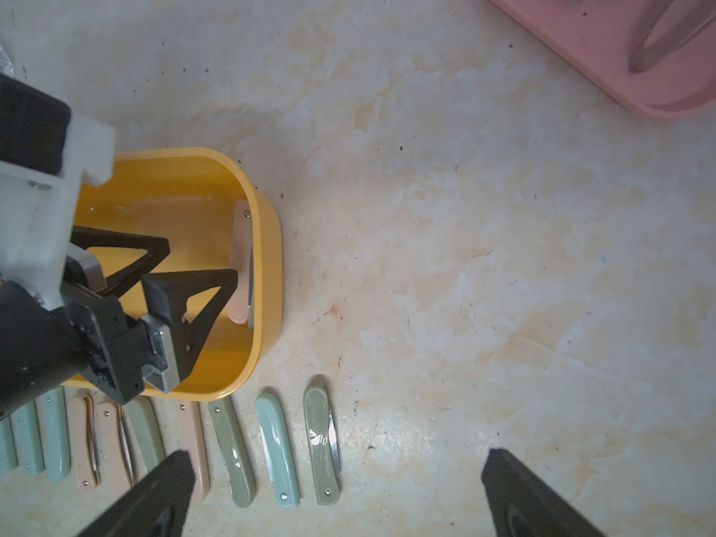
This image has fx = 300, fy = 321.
Query: Please report the distance between the lens and point x=10, y=482.
Result: 31.7 cm
Query: Please determine whether point x=349, y=482 is closer to the camera than point x=690, y=206. Yes or no?
Result: no
Query: Range to point x=630, y=143?
Result: 21.3 cm
Query: From this vantage point, how far off is point x=391, y=23?
Result: 23.6 cm
Query: How far is point x=294, y=158 from me, looking through this camera?
Result: 25.3 cm
Query: What is the depth value of point x=502, y=91?
Result: 22.5 cm
Query: Next, the distance between point x=294, y=158 and point x=349, y=482.
Result: 26.2 cm
